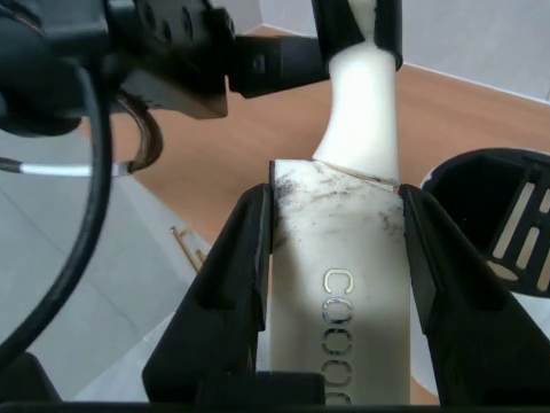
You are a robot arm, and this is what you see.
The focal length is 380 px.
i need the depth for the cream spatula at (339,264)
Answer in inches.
Roughly 4.8 inches from the viewpoint.

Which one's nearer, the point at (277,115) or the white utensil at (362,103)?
That's the white utensil at (362,103).

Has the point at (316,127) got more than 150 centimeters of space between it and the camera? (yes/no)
No

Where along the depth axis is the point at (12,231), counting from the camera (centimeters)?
Its depth is about 91.5 centimeters.

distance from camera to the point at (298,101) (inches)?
Roughly 32.1 inches.

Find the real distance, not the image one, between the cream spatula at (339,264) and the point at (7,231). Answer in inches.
I get 39.7 inches.

